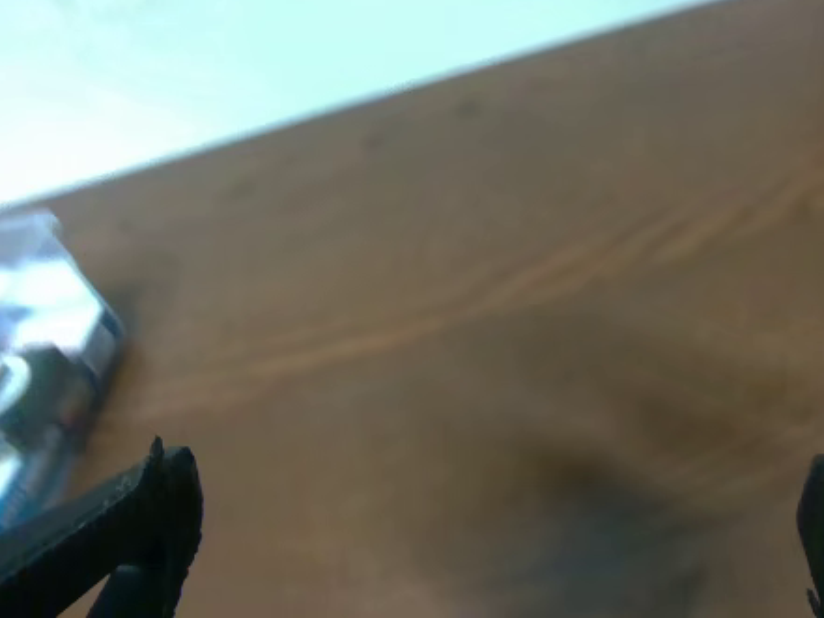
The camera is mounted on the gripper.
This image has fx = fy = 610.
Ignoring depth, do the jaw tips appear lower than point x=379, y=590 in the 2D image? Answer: no
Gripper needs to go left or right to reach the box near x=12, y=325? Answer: left
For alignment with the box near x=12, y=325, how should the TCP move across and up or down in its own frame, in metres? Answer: left 0.320 m / down 0.120 m
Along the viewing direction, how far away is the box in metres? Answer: 0.393 m
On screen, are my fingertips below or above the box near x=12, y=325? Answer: below
